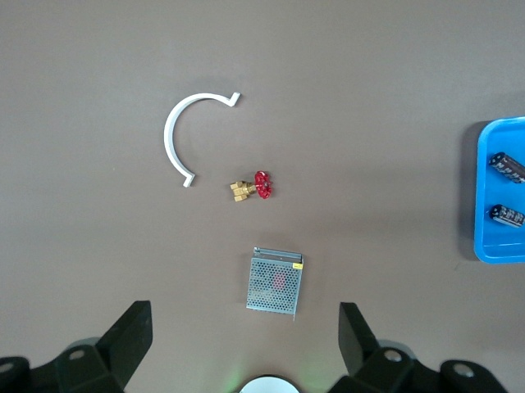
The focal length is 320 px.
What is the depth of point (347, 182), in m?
0.604
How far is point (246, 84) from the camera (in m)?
0.579
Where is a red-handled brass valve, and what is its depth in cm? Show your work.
Position in the image: (241, 188)
Edge pixels: (230, 187), (270, 184)
Size in pixels = √((270 − 230)² + (187 − 184)²) = 40 px
Actual size ≈ 7.6 cm
Distance from the camera = focal length × actual size / size in pixels = 320 × 7.6 / 40 = 60.8 cm
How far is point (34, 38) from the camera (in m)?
0.588
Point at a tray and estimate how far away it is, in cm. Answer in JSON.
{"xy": [498, 241], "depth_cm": 60.7}
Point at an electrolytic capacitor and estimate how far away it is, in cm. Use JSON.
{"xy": [502, 161], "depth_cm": 55.2}
